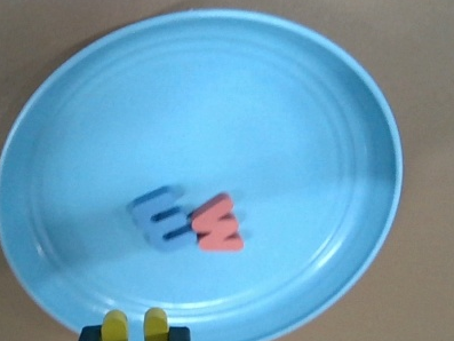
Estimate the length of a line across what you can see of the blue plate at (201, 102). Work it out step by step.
Real size ≈ 18.9 cm
Opposite edges: (1, 156), (397, 204)
Size in pixels = √((397 − 1)² + (204 − 156)²) = 399 px
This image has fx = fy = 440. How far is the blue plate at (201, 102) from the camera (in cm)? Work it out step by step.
Depth = focal length × real size ÷ size in pixels = 440 × 18.9 ÷ 399 = 20.8 cm
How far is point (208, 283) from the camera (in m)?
0.26
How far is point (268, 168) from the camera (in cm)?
22.8
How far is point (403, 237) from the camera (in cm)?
26.4
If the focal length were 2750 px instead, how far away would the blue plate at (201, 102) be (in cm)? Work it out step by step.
Depth = focal length × real size ÷ size in pixels = 2750 × 18.9 ÷ 399 = 130.3 cm
